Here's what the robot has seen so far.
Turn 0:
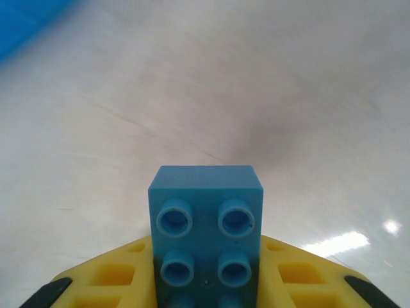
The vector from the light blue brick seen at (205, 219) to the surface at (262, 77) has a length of 0.121 meters.
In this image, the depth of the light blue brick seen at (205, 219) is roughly 0.066 meters.
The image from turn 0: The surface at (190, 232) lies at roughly 0.067 meters from the camera.
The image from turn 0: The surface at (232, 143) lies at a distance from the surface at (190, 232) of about 0.108 meters.
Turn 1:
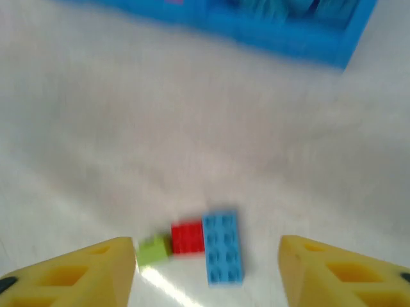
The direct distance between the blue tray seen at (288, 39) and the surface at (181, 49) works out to 0.139 meters.
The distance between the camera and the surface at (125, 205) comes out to 0.286 meters.
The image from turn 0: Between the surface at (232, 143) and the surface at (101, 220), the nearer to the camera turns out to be the surface at (232, 143).
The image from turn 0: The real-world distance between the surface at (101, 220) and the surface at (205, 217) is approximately 0.159 meters.
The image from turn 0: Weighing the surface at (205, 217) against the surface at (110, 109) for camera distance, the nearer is the surface at (205, 217).
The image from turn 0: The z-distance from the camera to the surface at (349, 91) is 0.149 meters.
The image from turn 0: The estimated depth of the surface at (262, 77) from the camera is 0.161 meters.
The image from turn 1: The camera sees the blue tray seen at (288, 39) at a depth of 0.227 meters.
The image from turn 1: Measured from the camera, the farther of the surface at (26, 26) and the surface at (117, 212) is the surface at (26, 26).
